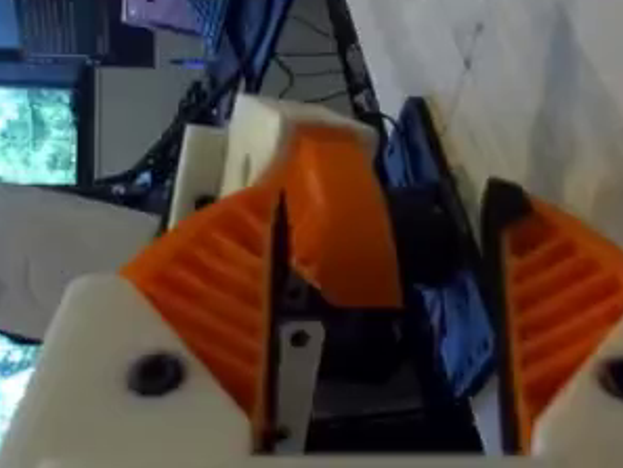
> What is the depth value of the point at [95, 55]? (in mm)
2145mm.
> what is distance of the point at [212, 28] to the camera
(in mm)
1247mm.
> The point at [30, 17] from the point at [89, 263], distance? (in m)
1.921m.
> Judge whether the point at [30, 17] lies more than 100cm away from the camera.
Yes.
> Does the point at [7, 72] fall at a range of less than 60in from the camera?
No.
